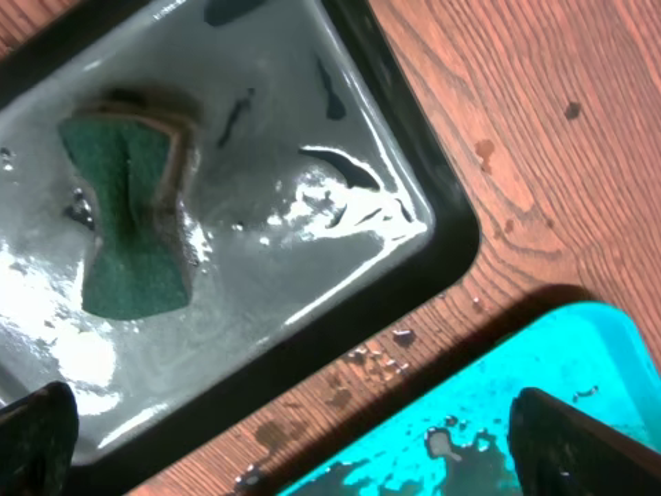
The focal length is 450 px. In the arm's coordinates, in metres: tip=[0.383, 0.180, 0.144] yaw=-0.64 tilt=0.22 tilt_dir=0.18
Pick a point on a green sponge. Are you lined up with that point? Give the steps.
Green sponge: pixel (119, 145)
Going straight down, the gripper lands at: (250, 233)
Offset right in the image ~ -0.054 m
Offset up in the image ~ 0.047 m
Image right, in the arm's axes = (cos(yaw), sin(yaw)) = (cos(-0.64), sin(-0.64)) = (0.802, -0.597)
Image up, in the arm's axes = (-sin(yaw), cos(yaw)) = (0.597, 0.802)
Move = offset right * image right + offset up * image up = -0.054 * (0.802, -0.597) + 0.047 * (0.597, 0.802) = (-0.015, 0.070) m
New position = tip + move = (0.383, 0.180) + (-0.015, 0.070) = (0.368, 0.250) m
Length of the move = sqrt((-0.015)**2 + 0.070**2) = 0.072 m
Lined up (within 0.02 m)? 0.072 >= 0.02, so no
